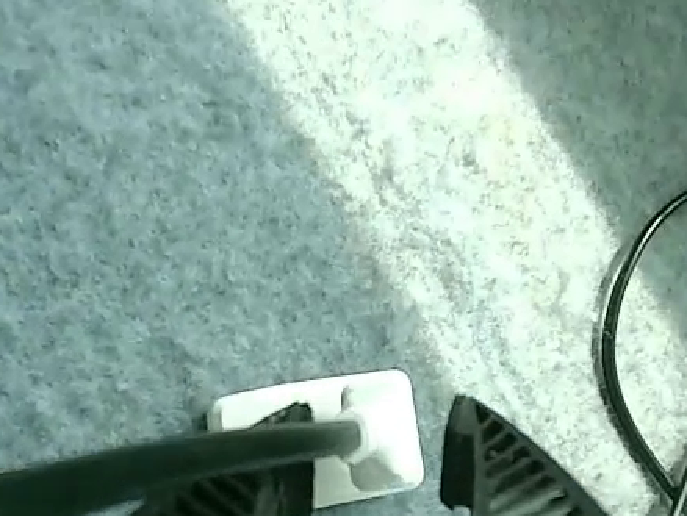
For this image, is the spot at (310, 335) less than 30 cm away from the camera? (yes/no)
yes
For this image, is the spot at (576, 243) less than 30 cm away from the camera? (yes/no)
yes
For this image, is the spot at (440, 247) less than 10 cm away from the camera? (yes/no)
no
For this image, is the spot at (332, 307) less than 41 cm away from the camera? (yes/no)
yes
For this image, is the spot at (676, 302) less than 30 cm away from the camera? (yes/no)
yes
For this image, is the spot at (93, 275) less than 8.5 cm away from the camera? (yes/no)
no
